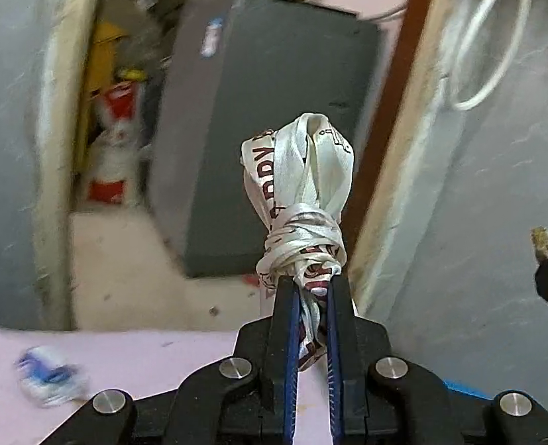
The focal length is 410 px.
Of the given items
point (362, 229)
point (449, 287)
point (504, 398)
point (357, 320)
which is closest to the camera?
point (504, 398)

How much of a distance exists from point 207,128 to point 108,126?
0.602m

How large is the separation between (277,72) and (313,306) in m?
1.006

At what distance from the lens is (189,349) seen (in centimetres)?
30.3

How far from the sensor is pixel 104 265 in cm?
118.5

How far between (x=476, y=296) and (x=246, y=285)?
0.708 metres

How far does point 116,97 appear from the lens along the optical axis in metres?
1.391

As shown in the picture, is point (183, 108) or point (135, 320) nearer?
point (135, 320)

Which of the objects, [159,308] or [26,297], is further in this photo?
[159,308]

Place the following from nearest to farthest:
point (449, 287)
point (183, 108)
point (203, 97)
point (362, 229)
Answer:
1. point (449, 287)
2. point (362, 229)
3. point (203, 97)
4. point (183, 108)

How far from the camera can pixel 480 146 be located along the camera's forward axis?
2.666 feet

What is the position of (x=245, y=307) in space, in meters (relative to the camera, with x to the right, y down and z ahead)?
(-0.085, 0.251, 1.181)

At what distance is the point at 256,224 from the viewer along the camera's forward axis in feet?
4.094

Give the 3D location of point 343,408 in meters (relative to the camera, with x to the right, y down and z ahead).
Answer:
(0.013, 0.036, 0.071)

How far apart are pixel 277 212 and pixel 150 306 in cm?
102.8

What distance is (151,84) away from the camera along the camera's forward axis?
1.483 m

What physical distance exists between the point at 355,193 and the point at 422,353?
1.486 ft

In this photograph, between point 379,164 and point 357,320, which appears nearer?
point 357,320

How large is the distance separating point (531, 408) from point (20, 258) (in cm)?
74.5

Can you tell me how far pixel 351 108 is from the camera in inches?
47.11

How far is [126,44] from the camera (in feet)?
4.575

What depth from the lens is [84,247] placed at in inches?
48.58

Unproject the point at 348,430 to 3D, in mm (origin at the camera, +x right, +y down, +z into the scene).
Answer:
(13, 38, 66)
